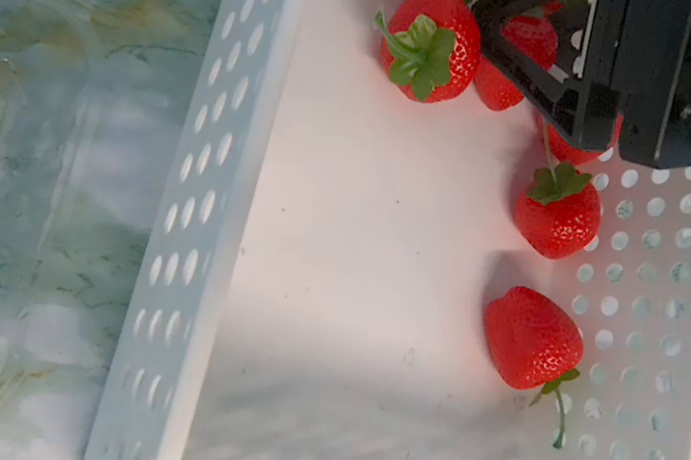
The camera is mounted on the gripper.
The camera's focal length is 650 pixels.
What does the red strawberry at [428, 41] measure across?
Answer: around 3.7 cm
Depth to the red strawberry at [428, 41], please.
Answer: around 23.9 cm
